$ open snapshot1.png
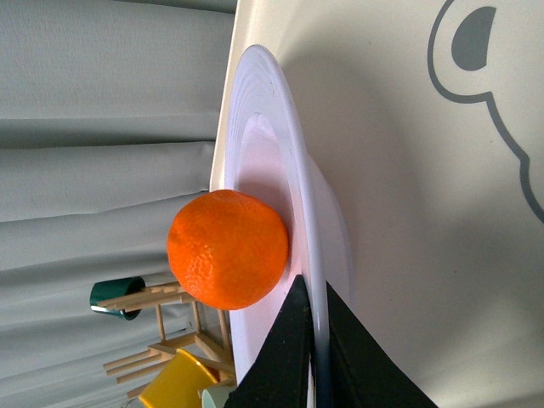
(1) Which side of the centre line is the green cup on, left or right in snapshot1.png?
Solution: left
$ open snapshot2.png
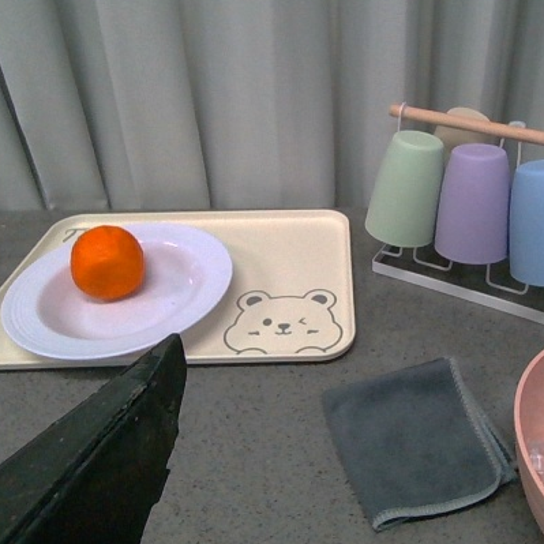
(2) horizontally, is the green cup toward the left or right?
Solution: right
